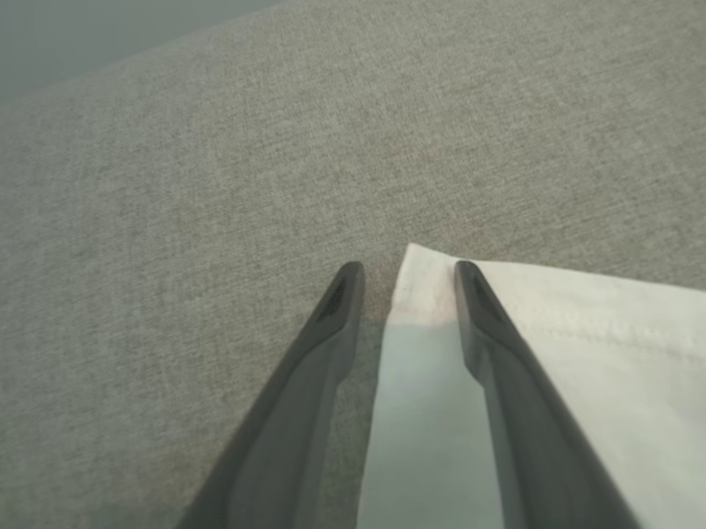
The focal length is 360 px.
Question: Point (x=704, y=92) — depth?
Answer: 0.099 m.

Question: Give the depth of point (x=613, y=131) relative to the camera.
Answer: About 0.102 m.

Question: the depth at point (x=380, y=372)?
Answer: Point (x=380, y=372) sits about 0.095 m away.

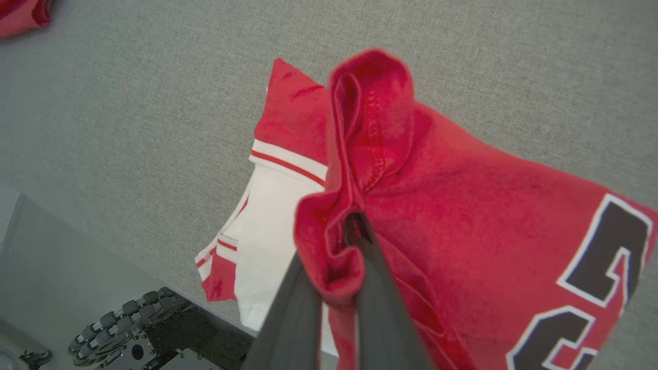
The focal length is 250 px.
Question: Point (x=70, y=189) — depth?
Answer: 0.240 m.

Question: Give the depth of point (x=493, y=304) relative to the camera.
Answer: About 0.146 m.

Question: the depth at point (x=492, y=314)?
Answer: Point (x=492, y=314) sits about 0.146 m away.

